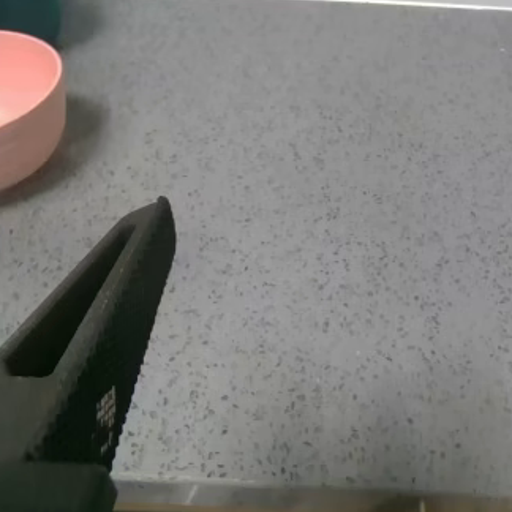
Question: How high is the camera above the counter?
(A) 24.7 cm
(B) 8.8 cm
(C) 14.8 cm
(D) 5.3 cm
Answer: (A)

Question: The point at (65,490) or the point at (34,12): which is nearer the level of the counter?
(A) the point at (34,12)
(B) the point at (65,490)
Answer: (A)

